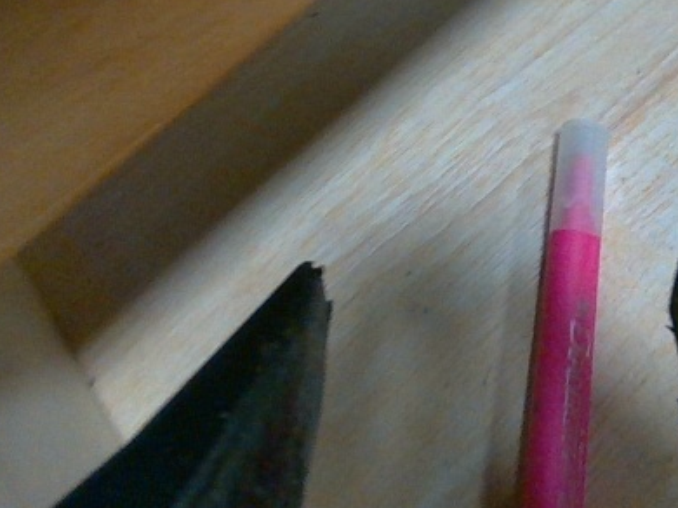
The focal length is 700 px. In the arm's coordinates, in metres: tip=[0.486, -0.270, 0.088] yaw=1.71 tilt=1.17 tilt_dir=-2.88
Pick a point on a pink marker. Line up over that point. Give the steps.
Pink marker: pixel (555, 441)
Going straight down, the gripper lands at: (553, 435)
Gap right in the picture: about 0.001 m
Gap up in the picture: about -0.002 m
Picture right, in the arm's axes = (cos(yaw), sin(yaw)) = (cos(1.71), sin(1.71)) = (-0.139, 0.990)
Picture up, in the arm's axes = (-sin(yaw), cos(yaw)) = (-0.990, -0.139)
Move = gap right * picture right + gap up * picture up = 0.001 * (-0.139, 0.990) + (-0.002) * (-0.990, -0.139) = (0.002, 0.001) m
Goal = tip + move = (0.486, -0.270) + (0.002, 0.001) = (0.488, -0.269) m
Distance to move = sqrt(0.002^2 + 0.001^2) = 0.002 m
Lined up before moving (within 0.02 m)? 0.002 < 0.02, so yes
